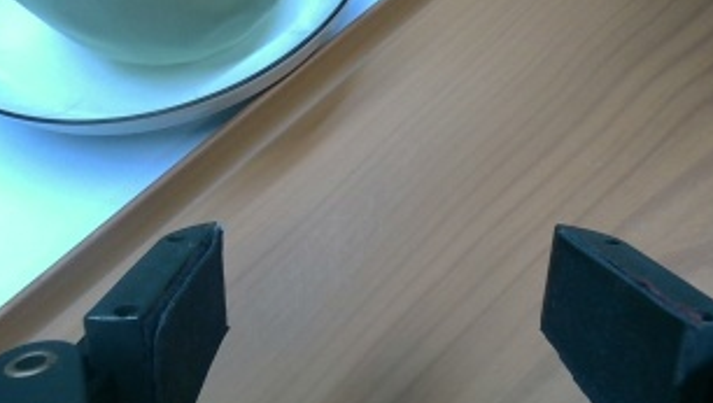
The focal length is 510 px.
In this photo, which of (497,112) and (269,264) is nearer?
(269,264)

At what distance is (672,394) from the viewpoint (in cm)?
6.9

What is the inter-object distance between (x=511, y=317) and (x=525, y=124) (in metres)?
0.07

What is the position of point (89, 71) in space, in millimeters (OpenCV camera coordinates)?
(-105, -51, 197)

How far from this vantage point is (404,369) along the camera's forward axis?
0.14m

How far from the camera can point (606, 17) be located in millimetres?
206

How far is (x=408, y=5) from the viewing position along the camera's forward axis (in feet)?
0.68

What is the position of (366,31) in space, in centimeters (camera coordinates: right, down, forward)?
(0.4, -6.4, 19.6)

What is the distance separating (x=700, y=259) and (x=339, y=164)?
11.8 cm

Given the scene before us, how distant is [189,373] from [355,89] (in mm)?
136

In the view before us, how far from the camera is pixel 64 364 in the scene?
0.06 metres

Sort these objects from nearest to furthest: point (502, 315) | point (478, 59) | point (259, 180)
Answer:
point (502, 315)
point (259, 180)
point (478, 59)

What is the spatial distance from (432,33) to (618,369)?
6.13 inches

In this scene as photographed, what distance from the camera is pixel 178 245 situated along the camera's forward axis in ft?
0.28

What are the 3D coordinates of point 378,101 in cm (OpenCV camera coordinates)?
(0.8, -3.7, 18.9)

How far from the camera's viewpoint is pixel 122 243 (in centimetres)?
16.0

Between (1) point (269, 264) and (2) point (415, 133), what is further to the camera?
(2) point (415, 133)

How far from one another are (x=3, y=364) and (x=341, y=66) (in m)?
0.15

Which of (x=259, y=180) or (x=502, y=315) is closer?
(x=502, y=315)

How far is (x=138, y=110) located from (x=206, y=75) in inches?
1.12

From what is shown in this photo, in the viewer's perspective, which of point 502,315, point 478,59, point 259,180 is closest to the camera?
point 502,315

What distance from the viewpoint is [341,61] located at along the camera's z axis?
0.633ft

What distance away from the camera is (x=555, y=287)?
96mm
